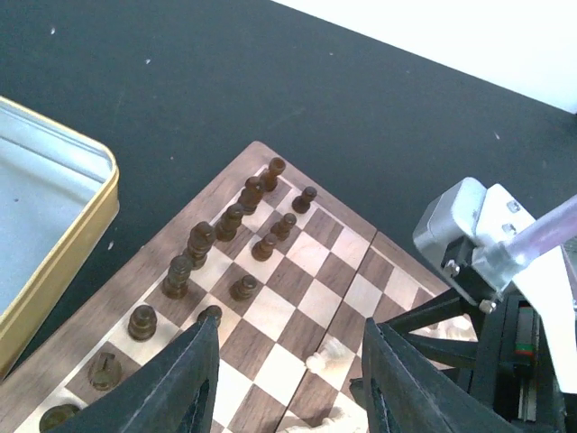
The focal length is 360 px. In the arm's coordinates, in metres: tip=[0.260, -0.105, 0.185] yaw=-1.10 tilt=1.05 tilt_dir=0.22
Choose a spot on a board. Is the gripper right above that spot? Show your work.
Board: pixel (337, 274)
Going straight down, the gripper lands at: (189, 394)
Error right in the picture ≈ 0.103 m
Error up in the picture ≈ 0.095 m
Picture right, in the arm's axes = (cos(yaw), sin(yaw)) = (cos(-1.10), sin(-1.10)) = (0.454, -0.891)
Picture up, in the arm's axes = (-sin(yaw), cos(yaw)) = (0.891, 0.454)
Move = error right × picture right + error up × picture up = 0.103 × (0.454, -0.891) + 0.095 × (0.891, 0.454) = (0.131, -0.049) m
Target = tip + move = (0.260, -0.105) + (0.131, -0.049) = (0.391, -0.154) m
Distance to move = √(0.131² + (-0.049)²) = 0.140 m
Lined up (within 0.02 m)? 0.140 ≥ 0.02, so no
